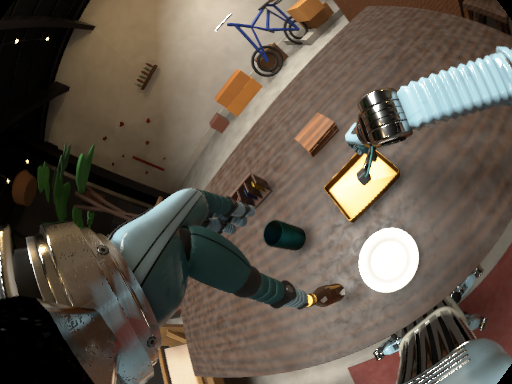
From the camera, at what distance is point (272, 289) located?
9.2cm

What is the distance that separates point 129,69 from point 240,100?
2.43 m

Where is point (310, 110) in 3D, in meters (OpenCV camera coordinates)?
(0.268, -0.400, 0.826)

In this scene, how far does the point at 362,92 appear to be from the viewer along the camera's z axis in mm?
619

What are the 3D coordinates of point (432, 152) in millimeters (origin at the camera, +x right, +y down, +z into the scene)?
(528, -118, 368)

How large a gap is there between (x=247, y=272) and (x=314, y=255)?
1.854ft

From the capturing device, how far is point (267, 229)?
627 mm

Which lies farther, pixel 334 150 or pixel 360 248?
pixel 334 150

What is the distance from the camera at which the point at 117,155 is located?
3.58 metres

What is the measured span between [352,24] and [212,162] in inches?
126.41

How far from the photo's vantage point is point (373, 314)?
1.192ft

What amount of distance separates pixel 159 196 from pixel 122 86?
8.399 feet

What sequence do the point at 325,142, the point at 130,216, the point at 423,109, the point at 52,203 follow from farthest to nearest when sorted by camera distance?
1. the point at 52,203
2. the point at 130,216
3. the point at 325,142
4. the point at 423,109

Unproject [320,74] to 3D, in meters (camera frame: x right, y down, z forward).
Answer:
(0.361, -0.657, 0.853)

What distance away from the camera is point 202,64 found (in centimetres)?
301.2

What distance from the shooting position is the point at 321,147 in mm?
701

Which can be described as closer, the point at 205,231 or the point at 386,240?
the point at 205,231

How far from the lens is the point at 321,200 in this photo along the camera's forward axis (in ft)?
2.09

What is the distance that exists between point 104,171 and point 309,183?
9.875 feet

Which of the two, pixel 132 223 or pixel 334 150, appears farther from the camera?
pixel 334 150

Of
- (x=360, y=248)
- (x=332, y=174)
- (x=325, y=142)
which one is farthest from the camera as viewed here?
(x=325, y=142)

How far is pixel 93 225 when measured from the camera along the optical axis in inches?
122.22

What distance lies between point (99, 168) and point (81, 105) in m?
2.07
